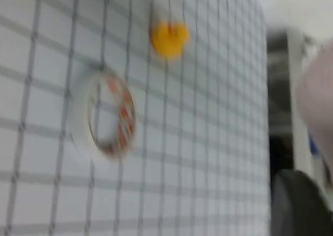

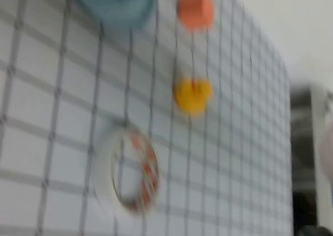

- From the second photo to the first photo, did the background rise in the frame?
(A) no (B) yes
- (B) yes
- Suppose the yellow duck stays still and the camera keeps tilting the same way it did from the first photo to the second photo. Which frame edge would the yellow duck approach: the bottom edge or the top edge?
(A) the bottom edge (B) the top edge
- (A) the bottom edge
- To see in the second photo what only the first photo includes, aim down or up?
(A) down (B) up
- (A) down
